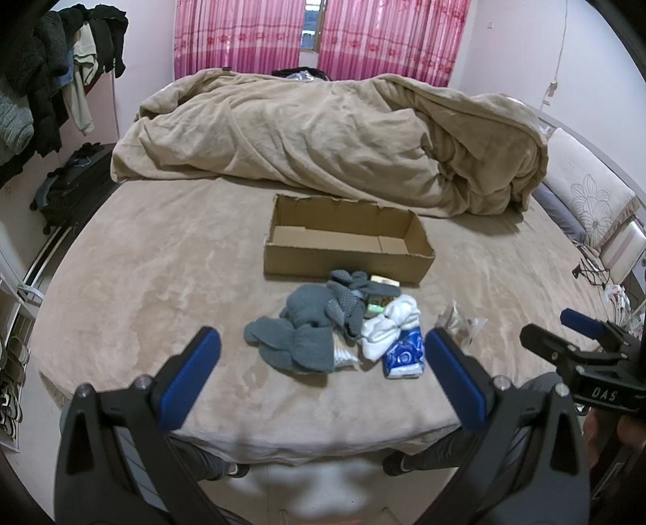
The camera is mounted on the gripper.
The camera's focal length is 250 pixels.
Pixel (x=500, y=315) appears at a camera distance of 38 centimetres.
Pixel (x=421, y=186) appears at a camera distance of 52 centimetres.
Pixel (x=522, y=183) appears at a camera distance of 55 centimetres.
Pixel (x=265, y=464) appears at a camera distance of 53 centimetres.
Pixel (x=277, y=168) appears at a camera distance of 51 centimetres.
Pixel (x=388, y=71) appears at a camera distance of 205 centimetres.
